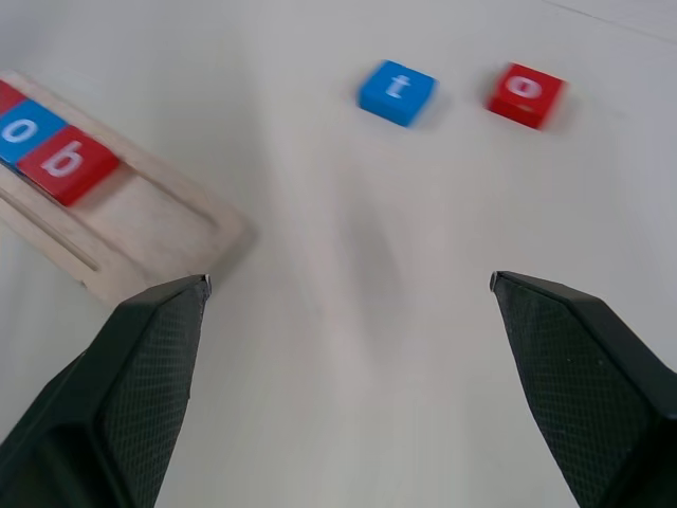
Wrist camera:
The real-world distance between the point at 125,478 and the point at 251,214 is approximately 13.8 cm.
The distance from the point at 346,223 to the point at 109,128 is 13.0 cm.
Along the camera's viewing axis, the point at 199,292 is 9.7 cm out.
The point at 361,280 appears at a camera distance of 17.2 cm.
From the lens, the point at 125,478 is about 6.1 cm away.
The depth of the point at 175,333 is 8.1 cm.
